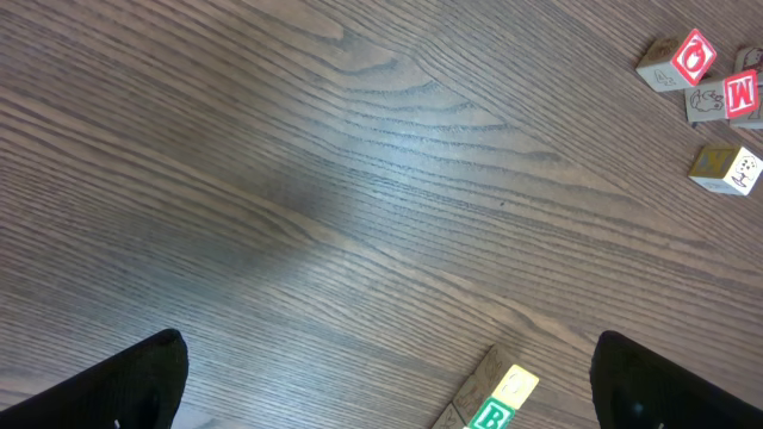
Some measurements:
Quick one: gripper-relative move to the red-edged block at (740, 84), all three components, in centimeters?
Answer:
right by 26.7 cm, up by 3.4 cm and forward by 23.0 cm
